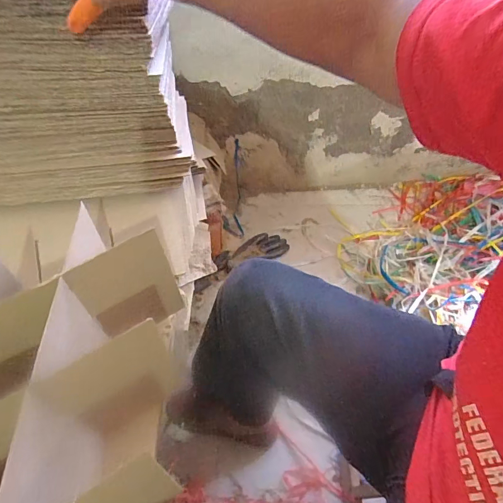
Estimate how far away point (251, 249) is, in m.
1.079
